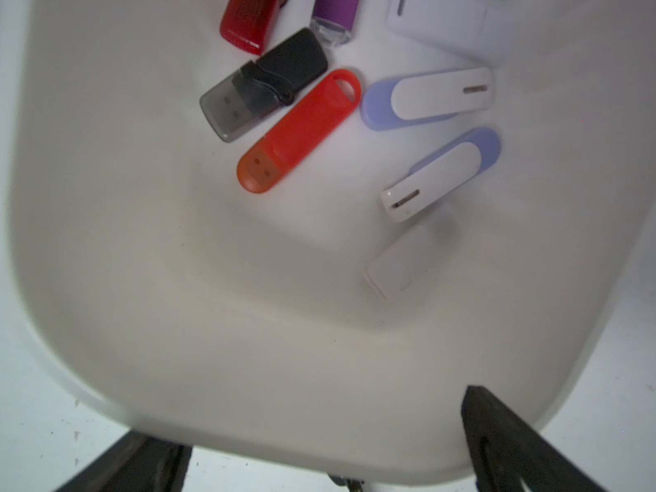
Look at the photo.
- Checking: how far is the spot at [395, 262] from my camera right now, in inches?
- 5.6 in
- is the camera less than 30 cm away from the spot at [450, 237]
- Yes
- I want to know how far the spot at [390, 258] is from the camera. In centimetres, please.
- 14.2 cm
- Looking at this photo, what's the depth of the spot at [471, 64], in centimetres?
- 12.7 cm
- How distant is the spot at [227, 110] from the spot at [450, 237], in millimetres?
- 120 mm
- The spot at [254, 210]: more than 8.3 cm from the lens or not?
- Yes
